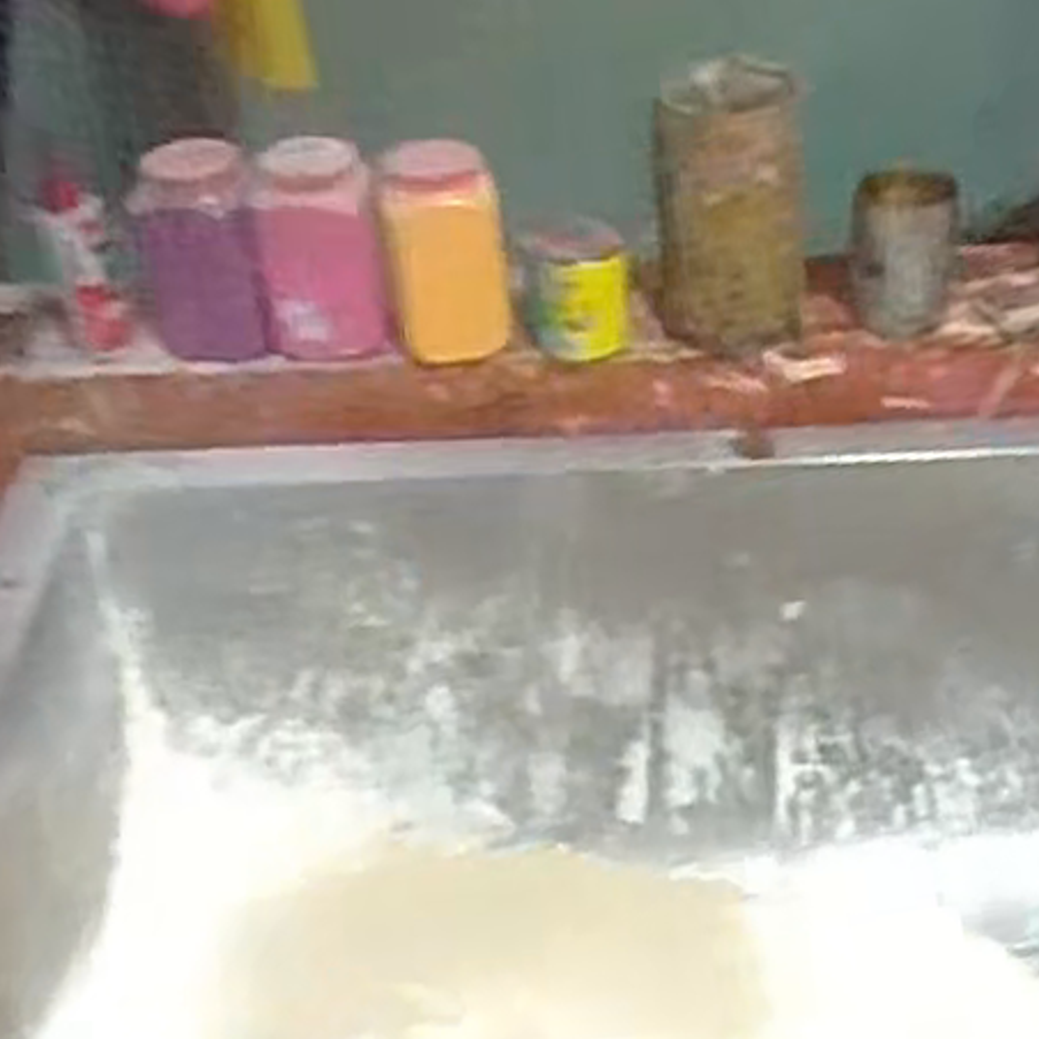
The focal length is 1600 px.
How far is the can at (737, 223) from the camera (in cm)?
113.4
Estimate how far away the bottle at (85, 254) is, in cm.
108.4
